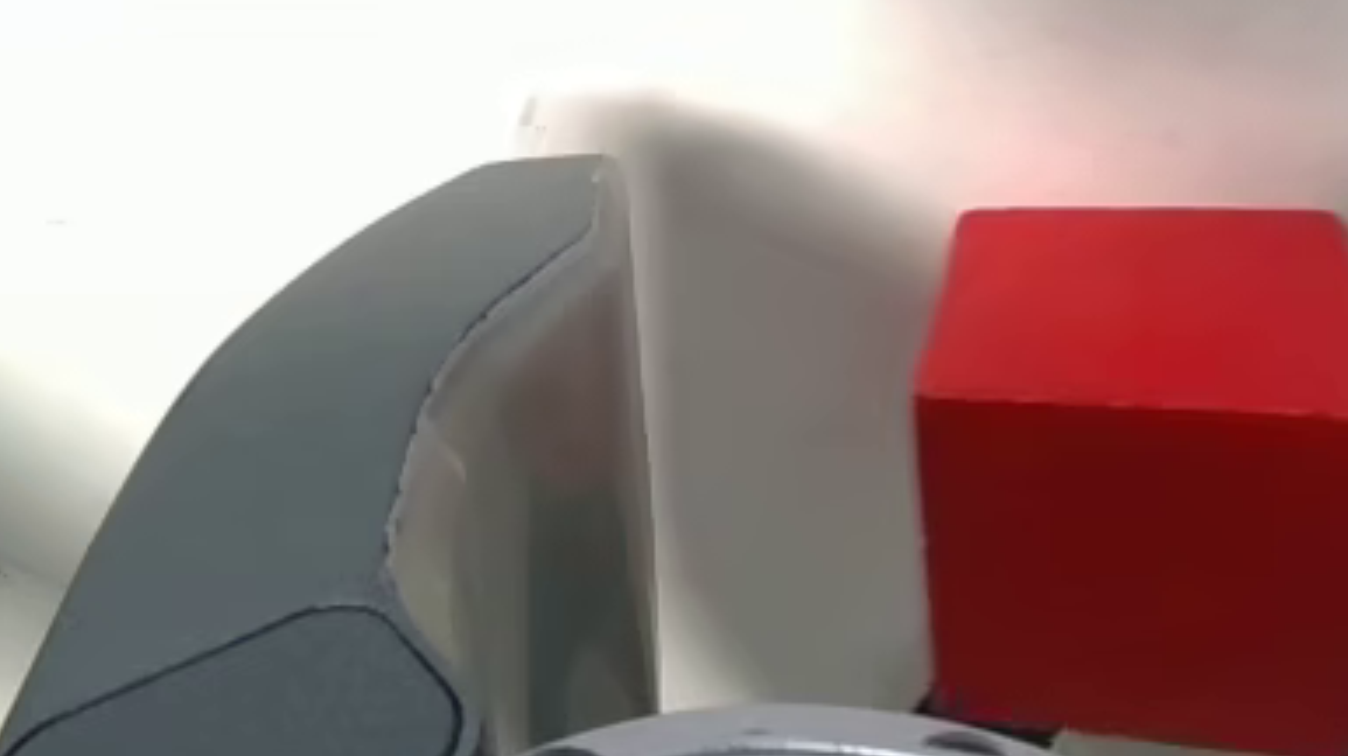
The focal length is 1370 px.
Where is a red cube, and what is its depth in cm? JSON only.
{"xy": [1153, 470], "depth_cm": 11.6}
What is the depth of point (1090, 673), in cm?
12.9
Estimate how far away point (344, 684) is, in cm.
7.1
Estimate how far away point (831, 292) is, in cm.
16.8
